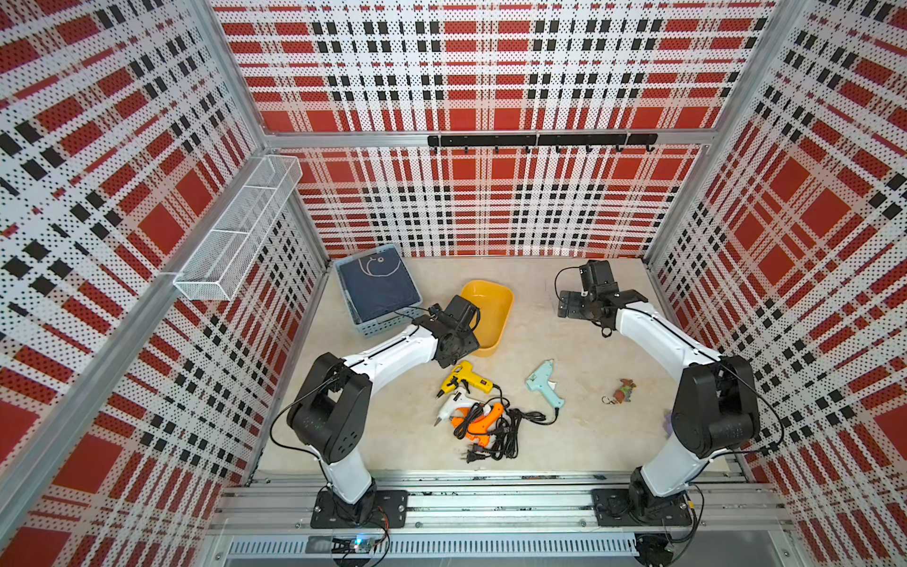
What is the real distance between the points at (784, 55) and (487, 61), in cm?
63.9
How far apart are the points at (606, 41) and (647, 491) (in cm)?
93.4
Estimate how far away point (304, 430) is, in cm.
47.7
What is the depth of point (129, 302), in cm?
57.2
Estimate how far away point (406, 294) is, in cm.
105.7
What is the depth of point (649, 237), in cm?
120.8
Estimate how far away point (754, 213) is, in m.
0.826
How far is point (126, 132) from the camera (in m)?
0.570
